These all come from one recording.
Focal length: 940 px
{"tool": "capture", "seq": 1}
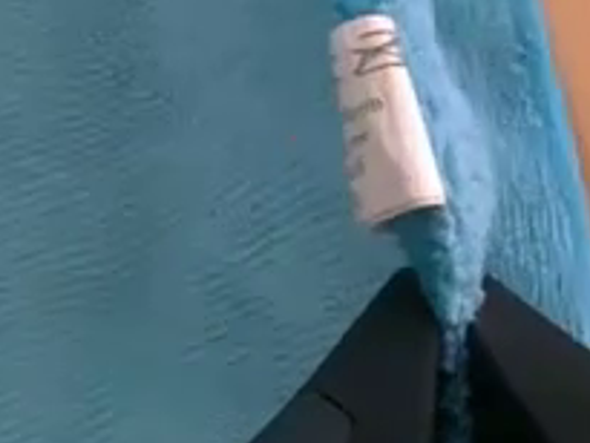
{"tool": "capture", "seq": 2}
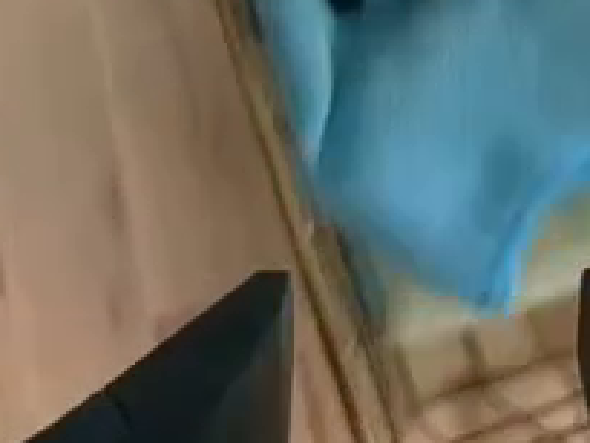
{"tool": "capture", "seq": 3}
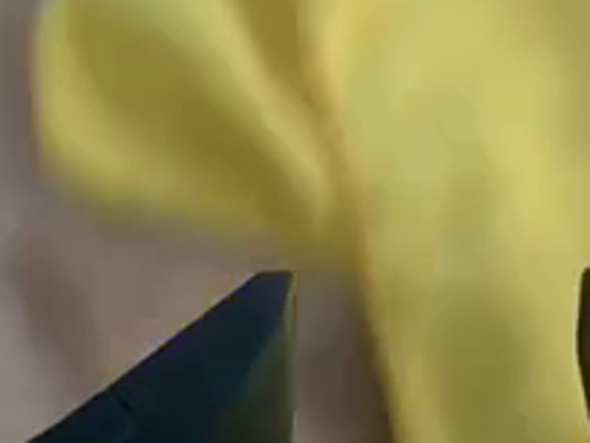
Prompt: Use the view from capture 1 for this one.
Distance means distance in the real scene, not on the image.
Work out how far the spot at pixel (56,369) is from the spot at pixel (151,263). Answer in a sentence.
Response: My estimate is 2.3 centimetres.

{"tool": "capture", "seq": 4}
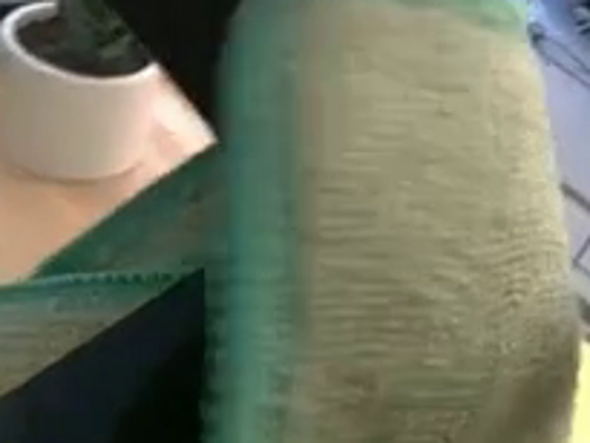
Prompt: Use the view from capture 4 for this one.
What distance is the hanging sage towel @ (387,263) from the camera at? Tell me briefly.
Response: Maybe 9.0 centimetres.

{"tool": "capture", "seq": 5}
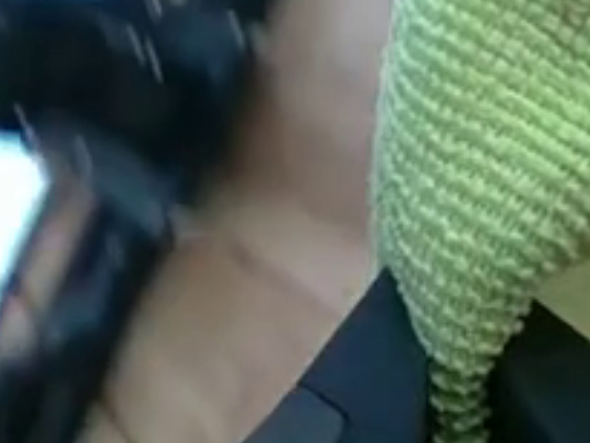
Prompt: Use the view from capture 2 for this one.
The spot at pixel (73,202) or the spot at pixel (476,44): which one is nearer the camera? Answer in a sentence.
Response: That would be the spot at pixel (476,44).

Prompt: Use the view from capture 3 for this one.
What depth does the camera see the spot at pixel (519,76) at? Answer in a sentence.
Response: The depth is 24.6 centimetres.

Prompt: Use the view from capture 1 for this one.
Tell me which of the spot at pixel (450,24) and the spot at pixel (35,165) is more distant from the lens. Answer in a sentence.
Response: My answer is the spot at pixel (35,165).

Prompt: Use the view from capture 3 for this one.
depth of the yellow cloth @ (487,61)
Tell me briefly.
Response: Looks like 24.6 centimetres.

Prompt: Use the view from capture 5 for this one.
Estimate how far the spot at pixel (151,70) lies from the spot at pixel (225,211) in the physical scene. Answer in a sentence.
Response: My estimate is 8.7 centimetres.

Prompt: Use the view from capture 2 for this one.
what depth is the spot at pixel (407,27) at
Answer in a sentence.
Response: The camera is 26.6 centimetres from the spot at pixel (407,27).

